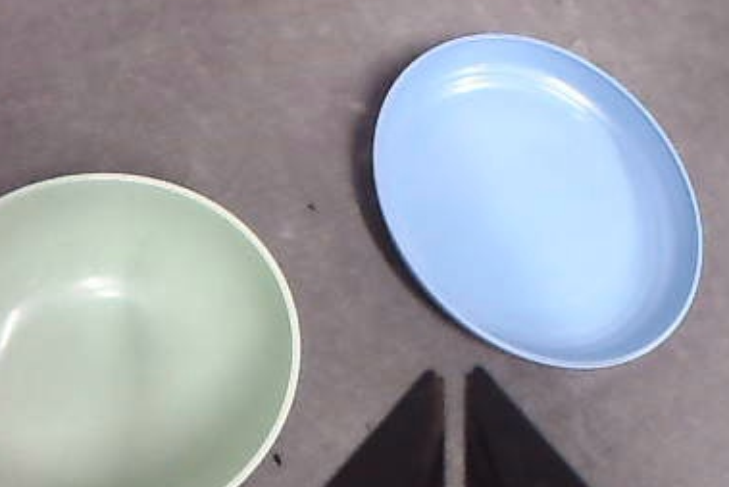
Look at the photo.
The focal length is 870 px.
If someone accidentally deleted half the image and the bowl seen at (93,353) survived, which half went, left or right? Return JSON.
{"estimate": "right"}
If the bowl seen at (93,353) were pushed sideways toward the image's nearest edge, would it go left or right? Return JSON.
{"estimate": "left"}
